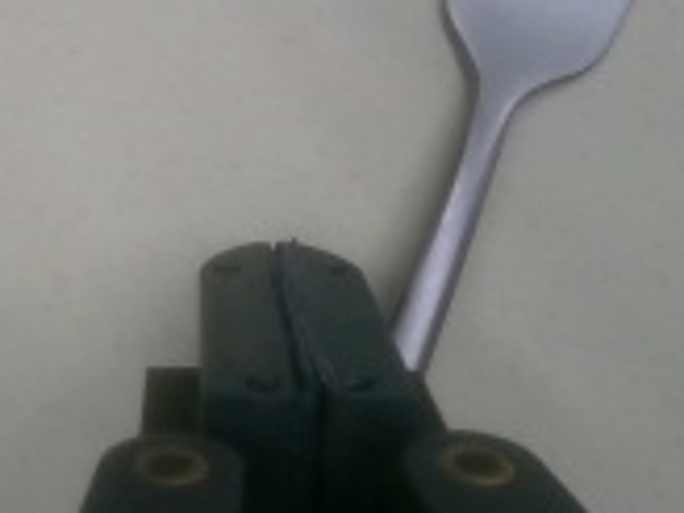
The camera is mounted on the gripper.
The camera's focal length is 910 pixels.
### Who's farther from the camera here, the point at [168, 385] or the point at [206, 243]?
the point at [206, 243]

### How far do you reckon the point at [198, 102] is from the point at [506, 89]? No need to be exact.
40mm

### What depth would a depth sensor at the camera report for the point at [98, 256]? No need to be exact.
115mm

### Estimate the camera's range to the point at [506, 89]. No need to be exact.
124mm

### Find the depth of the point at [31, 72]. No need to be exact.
115mm

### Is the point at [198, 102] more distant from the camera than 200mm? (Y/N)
N

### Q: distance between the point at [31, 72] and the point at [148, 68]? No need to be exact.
16mm

